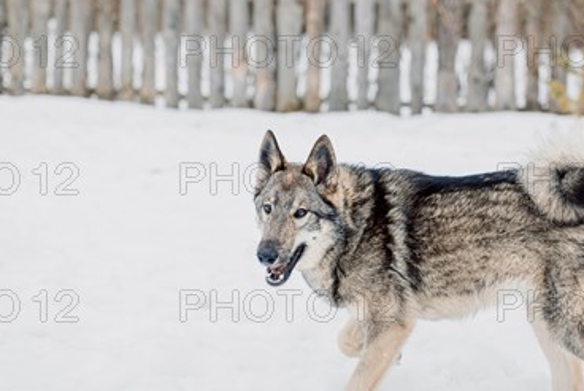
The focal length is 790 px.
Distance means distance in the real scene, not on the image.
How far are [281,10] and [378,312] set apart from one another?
545 centimetres

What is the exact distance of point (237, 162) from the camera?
699 centimetres

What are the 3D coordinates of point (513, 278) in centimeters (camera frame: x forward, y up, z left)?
(368, -39, -105)

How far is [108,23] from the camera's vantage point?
30.2 ft

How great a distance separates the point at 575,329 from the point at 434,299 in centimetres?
69

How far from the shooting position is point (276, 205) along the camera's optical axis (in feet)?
13.6

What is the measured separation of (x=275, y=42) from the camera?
344 inches

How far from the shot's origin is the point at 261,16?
877 centimetres

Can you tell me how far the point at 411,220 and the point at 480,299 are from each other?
1.70 ft

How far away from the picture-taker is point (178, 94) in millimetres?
8977

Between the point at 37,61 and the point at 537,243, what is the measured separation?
746 cm

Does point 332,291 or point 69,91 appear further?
point 69,91

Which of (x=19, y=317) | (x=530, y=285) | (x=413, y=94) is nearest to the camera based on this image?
(x=530, y=285)

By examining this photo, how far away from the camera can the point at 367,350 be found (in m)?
3.81

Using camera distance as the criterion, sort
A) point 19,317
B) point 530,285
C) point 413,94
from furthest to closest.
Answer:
1. point 413,94
2. point 19,317
3. point 530,285

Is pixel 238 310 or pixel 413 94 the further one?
pixel 413 94

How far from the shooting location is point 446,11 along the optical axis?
8127 mm

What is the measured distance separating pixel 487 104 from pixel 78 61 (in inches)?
186

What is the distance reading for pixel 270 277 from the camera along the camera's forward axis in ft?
13.0

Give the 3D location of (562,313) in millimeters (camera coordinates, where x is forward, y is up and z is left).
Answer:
(3531, -539, -1234)

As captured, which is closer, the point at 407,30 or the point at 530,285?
the point at 530,285

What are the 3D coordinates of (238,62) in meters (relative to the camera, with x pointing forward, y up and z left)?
(8.72, 1.44, 0.57)

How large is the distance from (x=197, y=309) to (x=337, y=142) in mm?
3028
